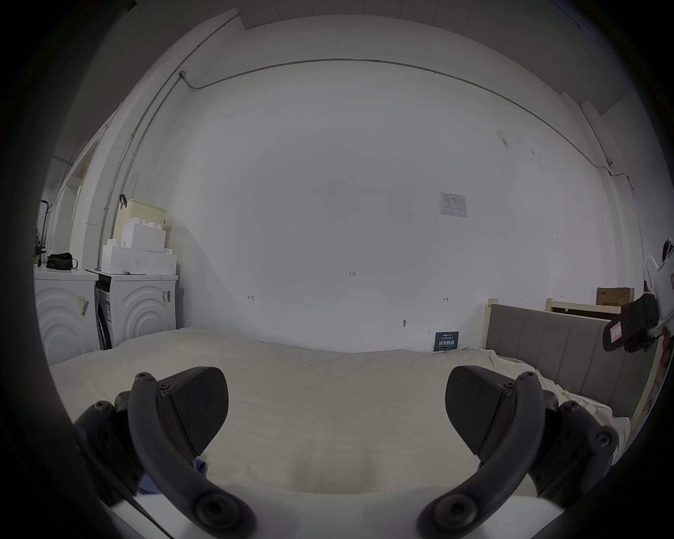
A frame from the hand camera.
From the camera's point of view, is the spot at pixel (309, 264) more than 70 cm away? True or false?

True

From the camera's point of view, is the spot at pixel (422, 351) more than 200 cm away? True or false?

False

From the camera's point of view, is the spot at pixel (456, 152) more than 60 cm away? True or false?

True

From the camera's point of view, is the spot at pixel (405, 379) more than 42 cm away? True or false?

True

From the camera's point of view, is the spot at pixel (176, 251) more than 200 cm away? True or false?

False

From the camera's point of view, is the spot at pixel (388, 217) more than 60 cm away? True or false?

True

